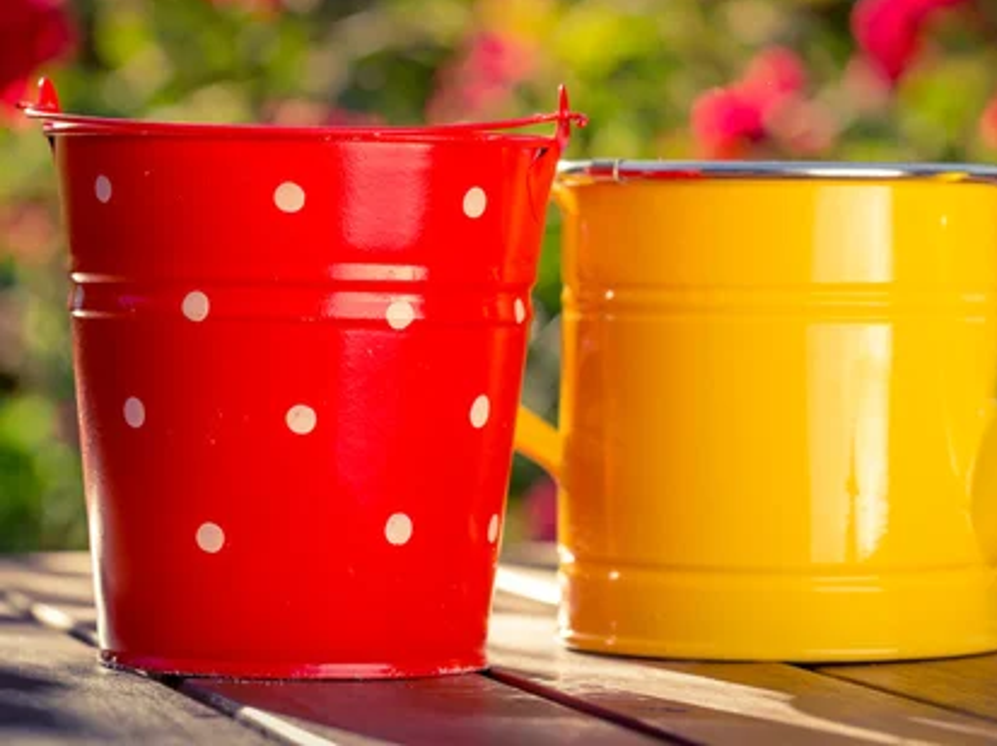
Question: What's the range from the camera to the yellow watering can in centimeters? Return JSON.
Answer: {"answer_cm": 110.8}

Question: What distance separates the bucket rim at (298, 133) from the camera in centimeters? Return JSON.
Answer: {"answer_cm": 104.5}

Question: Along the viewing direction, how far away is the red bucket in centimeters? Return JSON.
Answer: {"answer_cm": 104.6}

